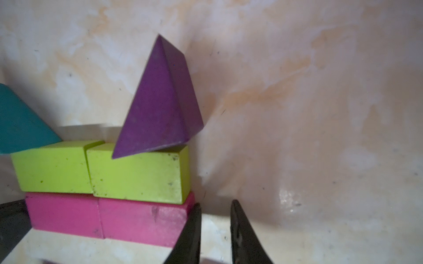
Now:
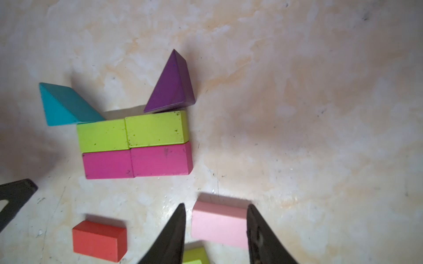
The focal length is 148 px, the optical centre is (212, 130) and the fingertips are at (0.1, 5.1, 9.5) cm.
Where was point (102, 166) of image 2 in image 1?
[55, 215]
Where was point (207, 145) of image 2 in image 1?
[218, 195]
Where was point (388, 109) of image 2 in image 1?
out of view
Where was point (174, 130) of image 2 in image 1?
[167, 183]
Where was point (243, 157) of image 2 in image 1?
[275, 219]
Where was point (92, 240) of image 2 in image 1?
out of view
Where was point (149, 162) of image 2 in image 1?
[127, 223]
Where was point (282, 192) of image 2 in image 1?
out of view
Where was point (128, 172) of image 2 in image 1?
[95, 231]
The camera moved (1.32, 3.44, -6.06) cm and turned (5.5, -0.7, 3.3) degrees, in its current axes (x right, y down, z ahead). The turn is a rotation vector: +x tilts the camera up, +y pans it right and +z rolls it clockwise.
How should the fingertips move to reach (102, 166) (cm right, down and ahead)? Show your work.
Match in image 1: (55, 215)
Lens distortion: small
Without the rotation = (55, 215) rotated by (-5.5, 0.7, -3.3) degrees = (54, 243)
Parallax in y = 243 - 166 = 77 px
Pixels from centre = 243 - 130 = 113 px
Depth = (focal length * move down - pixels from centre * move ahead) / parallax = (148 * 3.44 - 113 * (-6.06)) / 77 = (509.12 - (-684.78)) / 77 = 1193.9 / 77 = 15.5 cm
Right of the camera: about -11.5 cm
Down from the camera: about 3.5 cm
From the fingertips = (right, down, depth) - fingertips = (-11.5, 3.5, 15.5) - (0.1, 5.1, 9.5) = (-11.6, -1.6, 6.0) cm
Would closing now pinch that exact spot? no
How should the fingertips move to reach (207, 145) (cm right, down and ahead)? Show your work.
Match in image 1: (218, 195)
Lens distortion: small
Without the rotation = (218, 195) rotated by (-5.5, 0.7, -3.3) degrees = (224, 212)
Parallax in y = 212 - 145 = 67 px
Pixels from centre = 212 - 130 = 82 px
Depth = (focal length * move down - pixels from centre * move ahead) / parallax = (148 * 3.44 - 82 * (-6.06)) / 67 = (509.12 - (-496.92)) / 67 = 1006.04 / 67 = 15.0 cm
Right of the camera = (x - centre x) * depth / focal length = (207 - 212) * 15.0 / 148 = -0.5 cm
Down from the camera = (y - centre y) * depth / focal length = (145 - 130) * 15.0 / 148 = 1.5 cm
From the fingertips = (right, down, depth) - fingertips = (-0.5, 1.5, 15.0) - (0.1, 5.1, 9.5) = (-0.6, -3.6, 5.5) cm
Would closing now pinch that exact spot? no
